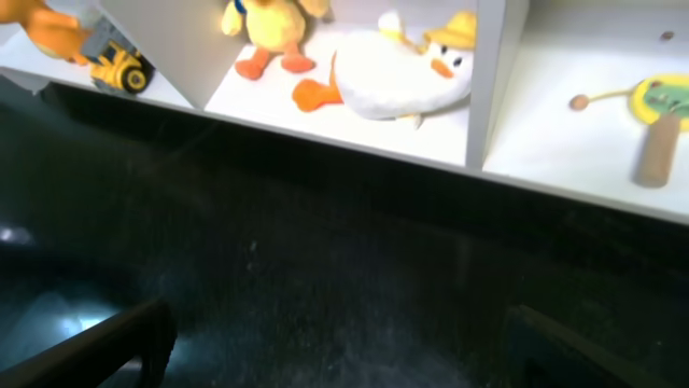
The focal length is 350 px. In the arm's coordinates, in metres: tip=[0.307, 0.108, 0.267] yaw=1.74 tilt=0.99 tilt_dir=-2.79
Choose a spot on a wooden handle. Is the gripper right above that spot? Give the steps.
Wooden handle: at (654, 167)
Where the gripper would land: (415, 357)
Offset right in the image ≈ 0.182 m
Offset up in the image ≈ 0.119 m
Image right, in the arm's axes = (cos(yaw), sin(yaw)) = (cos(1.74), sin(1.74)) = (-0.168, 0.986)
Image up, in the arm's axes = (-sin(yaw), cos(yaw)) = (-0.986, -0.168)
Move = offset right · image right + offset up · image up = 0.182 · (-0.168, 0.986) + 0.119 · (-0.986, -0.168) = (-0.148, 0.159) m
Target = tip + move = (0.307, 0.108) + (-0.148, 0.159) = (0.159, 0.267) m
Distance to move = √((-0.148)² + 0.159²) = 0.217 m
Lined up (within 0.02 m)? 0.217 ≥ 0.02, so no
